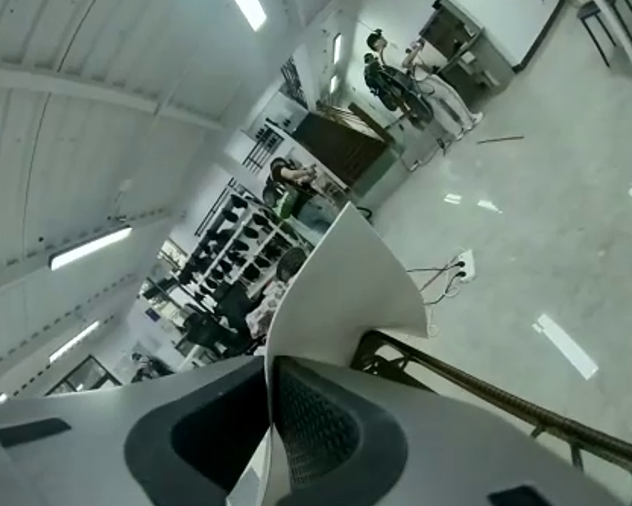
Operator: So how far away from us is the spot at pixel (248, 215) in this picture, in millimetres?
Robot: 3306 mm
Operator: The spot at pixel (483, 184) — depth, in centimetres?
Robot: 167.5 cm
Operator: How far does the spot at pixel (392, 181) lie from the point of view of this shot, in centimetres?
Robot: 374.5 cm
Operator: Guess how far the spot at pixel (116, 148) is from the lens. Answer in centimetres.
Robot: 176.8 cm
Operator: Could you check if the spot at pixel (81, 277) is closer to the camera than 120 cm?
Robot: No
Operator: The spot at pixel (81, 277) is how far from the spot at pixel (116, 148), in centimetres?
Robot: 226.5 cm
